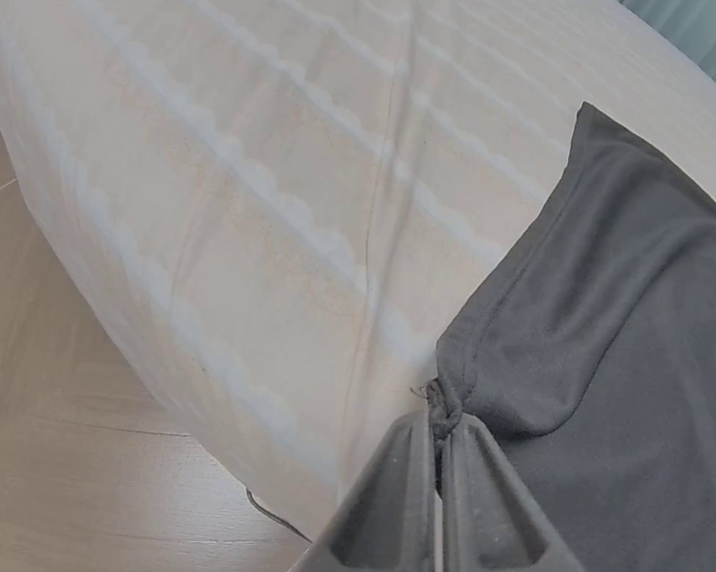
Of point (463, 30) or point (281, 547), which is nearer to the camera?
point (463, 30)

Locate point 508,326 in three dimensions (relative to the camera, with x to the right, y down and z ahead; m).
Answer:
(0.075, 0.022, 0.184)

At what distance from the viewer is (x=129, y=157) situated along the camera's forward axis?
190 mm

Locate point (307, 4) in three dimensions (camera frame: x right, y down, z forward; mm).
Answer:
(-57, -250, 291)

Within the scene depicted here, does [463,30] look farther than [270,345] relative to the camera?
Yes

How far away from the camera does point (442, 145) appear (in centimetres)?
24.5

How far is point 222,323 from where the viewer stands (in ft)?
0.558

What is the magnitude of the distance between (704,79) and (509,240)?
3.681ft

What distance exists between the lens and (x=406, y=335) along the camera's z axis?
0.179 meters

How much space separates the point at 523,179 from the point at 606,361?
14.0 centimetres

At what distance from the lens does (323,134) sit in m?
0.224

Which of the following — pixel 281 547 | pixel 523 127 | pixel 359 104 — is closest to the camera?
pixel 359 104

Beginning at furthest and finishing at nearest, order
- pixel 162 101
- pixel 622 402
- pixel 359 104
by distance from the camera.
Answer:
pixel 359 104, pixel 162 101, pixel 622 402

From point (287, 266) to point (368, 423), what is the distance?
8.0 centimetres

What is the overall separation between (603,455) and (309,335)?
15.6 centimetres

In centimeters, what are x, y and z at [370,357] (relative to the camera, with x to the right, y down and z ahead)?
(0.5, 3.2, 17.2)

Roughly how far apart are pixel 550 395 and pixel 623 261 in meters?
0.124

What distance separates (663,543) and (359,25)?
1.404 ft

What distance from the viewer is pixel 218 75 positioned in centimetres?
22.6

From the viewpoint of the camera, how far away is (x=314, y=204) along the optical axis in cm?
20.1

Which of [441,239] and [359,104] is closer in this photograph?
[441,239]

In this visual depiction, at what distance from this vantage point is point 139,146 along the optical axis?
193mm

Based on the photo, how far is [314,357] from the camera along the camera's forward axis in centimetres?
16.9
